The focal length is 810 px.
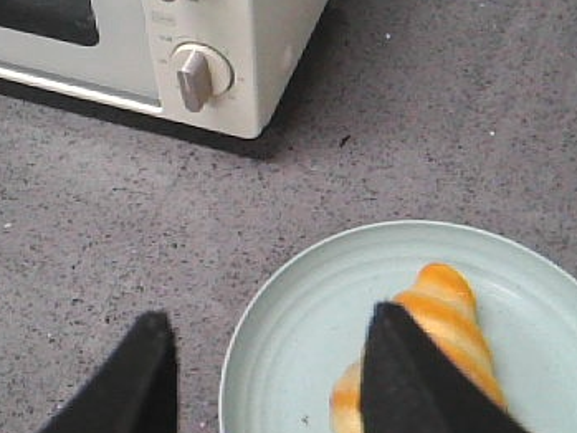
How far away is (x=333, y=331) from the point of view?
42.2 cm

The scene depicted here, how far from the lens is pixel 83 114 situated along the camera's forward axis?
524 mm

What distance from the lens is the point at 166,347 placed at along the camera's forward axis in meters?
0.107

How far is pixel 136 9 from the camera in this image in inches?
17.04

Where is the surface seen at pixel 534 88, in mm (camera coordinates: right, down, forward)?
(161, -84, 527)

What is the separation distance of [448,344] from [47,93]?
31.9cm

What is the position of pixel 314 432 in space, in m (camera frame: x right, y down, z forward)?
(0.012, 0.100, 0.391)

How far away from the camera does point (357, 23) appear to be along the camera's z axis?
1.873 ft

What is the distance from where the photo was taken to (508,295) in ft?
1.389

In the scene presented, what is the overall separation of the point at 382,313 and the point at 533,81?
1.488 ft

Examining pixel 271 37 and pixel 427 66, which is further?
pixel 427 66

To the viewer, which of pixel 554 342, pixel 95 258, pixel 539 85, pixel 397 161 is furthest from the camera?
pixel 539 85

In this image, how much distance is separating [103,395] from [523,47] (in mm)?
513

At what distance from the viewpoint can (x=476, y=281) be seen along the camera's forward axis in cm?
42.8

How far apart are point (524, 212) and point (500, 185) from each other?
22 millimetres

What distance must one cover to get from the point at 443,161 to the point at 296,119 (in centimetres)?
9.6

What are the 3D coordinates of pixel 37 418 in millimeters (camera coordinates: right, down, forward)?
(-121, 97, 402)

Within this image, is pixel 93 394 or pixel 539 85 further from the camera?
pixel 539 85

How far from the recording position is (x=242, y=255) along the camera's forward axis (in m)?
0.454

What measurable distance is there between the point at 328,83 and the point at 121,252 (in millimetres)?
179

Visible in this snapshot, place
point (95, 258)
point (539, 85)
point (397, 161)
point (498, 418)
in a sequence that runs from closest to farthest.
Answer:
point (498, 418)
point (95, 258)
point (397, 161)
point (539, 85)

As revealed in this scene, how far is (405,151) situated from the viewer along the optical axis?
0.496 m
